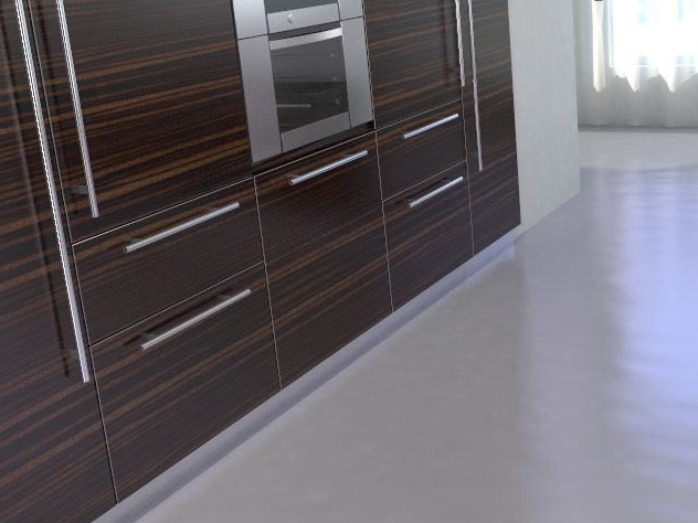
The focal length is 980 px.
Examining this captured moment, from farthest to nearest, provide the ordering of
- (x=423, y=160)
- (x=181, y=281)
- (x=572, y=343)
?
(x=423, y=160) → (x=572, y=343) → (x=181, y=281)

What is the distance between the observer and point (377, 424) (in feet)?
11.4

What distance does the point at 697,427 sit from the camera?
3197mm

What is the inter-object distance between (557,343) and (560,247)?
129cm

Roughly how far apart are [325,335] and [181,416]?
2.63 ft

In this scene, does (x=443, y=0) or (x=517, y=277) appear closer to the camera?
(x=443, y=0)

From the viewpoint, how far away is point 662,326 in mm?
4021

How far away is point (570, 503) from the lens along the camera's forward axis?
287 centimetres

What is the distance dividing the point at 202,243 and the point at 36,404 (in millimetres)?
746

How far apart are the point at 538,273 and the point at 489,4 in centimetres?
136

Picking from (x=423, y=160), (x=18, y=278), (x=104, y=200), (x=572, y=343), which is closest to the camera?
(x=18, y=278)

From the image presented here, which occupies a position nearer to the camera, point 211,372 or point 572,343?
point 211,372

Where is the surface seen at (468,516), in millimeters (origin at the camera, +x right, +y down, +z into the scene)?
(348, 736, 2866)

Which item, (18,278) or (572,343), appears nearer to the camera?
(18,278)

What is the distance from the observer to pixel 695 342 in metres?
3.83

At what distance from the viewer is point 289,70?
11.4 feet

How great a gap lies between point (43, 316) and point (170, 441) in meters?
0.67

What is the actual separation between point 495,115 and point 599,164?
2.22 meters

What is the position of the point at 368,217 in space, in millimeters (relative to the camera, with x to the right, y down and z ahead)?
(79, -178, 3987)

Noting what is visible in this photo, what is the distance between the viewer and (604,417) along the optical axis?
3333 millimetres

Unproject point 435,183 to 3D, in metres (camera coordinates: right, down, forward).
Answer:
(0.40, -0.36, 4.45)

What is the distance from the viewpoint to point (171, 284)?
10.0 feet

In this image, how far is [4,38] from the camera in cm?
248
